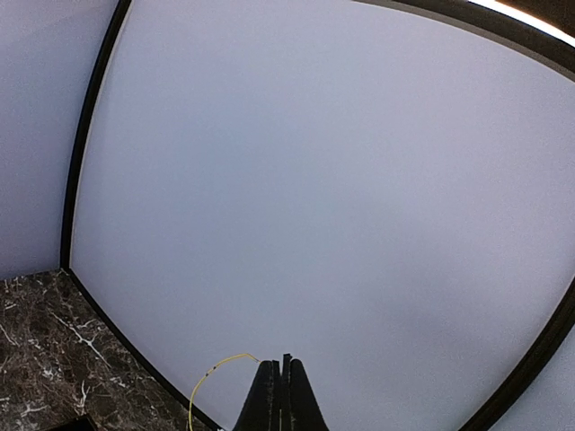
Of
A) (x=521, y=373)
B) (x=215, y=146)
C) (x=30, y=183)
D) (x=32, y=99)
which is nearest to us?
(x=521, y=373)

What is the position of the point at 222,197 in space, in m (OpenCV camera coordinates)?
(-0.106, -0.036, 0.568)

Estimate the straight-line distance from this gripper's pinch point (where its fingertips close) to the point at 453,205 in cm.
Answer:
38.3

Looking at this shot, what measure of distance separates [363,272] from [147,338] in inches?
23.85

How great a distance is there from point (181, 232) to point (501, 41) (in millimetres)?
681

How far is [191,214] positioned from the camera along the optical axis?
610 millimetres

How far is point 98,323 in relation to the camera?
76.3 centimetres

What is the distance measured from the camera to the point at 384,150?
423mm

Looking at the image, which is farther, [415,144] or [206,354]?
[206,354]

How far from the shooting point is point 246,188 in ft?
1.774

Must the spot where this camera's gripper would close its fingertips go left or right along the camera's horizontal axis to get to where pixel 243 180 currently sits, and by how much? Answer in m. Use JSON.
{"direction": "left", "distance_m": 0.063}

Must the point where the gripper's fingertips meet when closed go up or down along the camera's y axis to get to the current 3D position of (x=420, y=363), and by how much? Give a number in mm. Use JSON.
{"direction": "down", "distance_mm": 182}

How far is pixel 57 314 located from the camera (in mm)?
707

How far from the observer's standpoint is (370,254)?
17.59 inches

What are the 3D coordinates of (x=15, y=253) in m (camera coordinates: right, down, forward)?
(-0.868, 0.124, 0.753)

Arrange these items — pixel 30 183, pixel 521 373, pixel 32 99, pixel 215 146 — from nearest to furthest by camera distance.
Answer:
pixel 521 373
pixel 215 146
pixel 32 99
pixel 30 183

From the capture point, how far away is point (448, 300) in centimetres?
39.4

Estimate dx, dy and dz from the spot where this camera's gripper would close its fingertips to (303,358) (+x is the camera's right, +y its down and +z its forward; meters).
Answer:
(0.043, 0.206, 0.423)

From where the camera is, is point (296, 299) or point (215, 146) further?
point (215, 146)

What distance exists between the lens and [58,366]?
562 millimetres

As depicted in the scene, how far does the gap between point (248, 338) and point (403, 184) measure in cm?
40.2

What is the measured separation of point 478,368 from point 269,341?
37.2 cm

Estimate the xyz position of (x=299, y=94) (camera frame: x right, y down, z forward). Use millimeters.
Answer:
(34, -199, 478)

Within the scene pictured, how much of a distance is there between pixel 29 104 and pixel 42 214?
363mm

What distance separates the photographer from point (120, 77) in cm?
71.8

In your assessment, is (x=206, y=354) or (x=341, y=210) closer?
(x=341, y=210)

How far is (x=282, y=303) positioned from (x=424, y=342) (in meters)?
0.250
